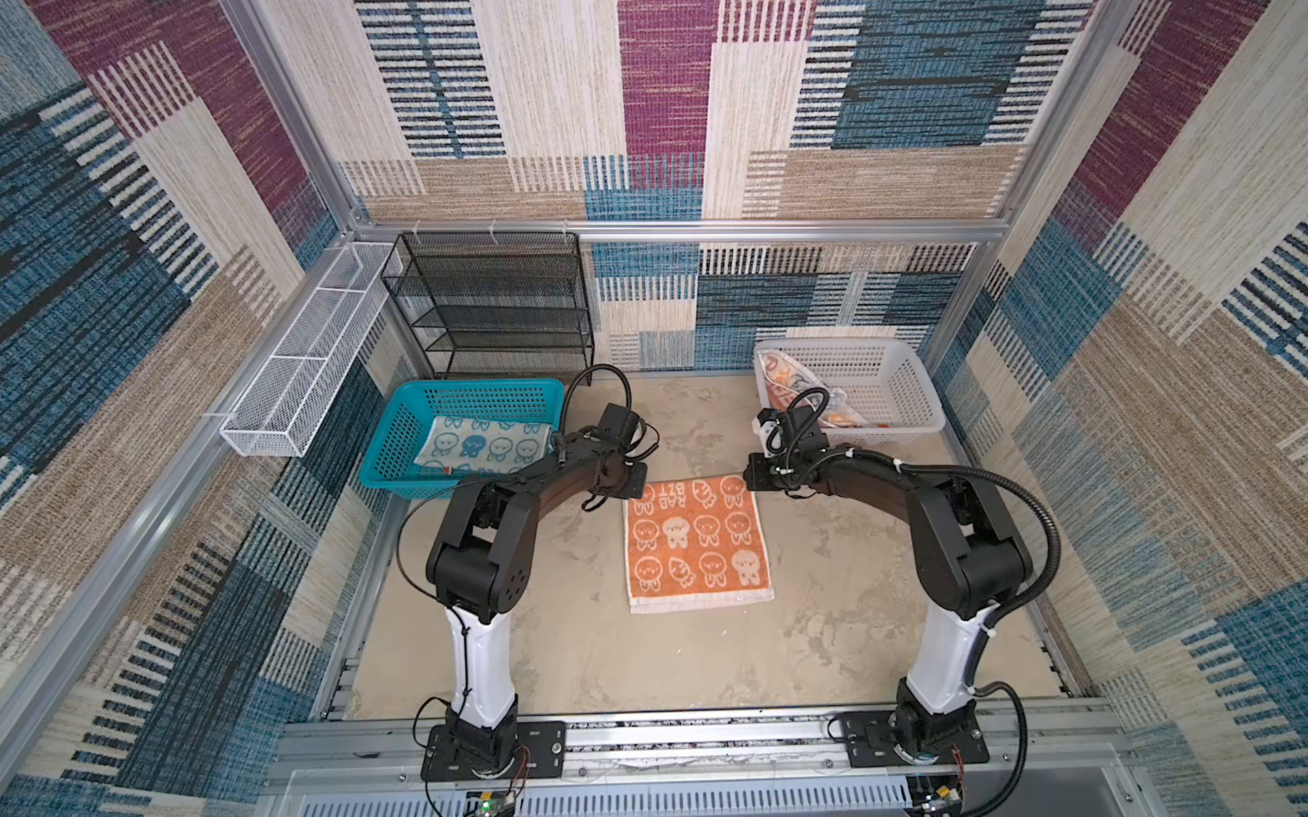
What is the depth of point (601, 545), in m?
0.967
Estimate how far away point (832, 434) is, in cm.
102.3
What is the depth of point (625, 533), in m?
0.953
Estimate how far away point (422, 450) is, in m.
1.073
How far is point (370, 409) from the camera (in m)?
1.016
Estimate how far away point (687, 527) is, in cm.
96.2
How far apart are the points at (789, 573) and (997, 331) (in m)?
0.626
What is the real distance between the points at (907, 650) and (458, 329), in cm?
107.5
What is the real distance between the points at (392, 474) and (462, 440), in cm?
14.8
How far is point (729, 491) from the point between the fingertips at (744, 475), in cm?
4.2
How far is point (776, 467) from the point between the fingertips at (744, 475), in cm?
13.7
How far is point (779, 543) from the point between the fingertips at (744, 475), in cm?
14.2
